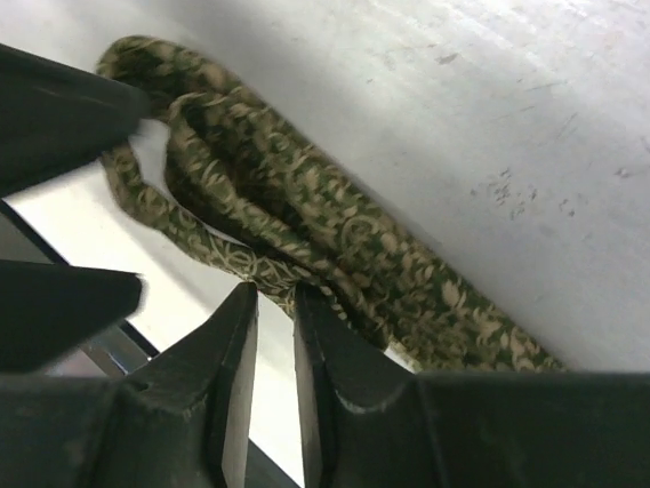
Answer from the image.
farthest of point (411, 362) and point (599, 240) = point (411, 362)
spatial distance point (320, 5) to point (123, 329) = 30.2 centimetres
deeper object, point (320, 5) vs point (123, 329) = point (123, 329)
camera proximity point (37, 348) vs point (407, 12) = point (407, 12)
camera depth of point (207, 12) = 12.0 centimetres
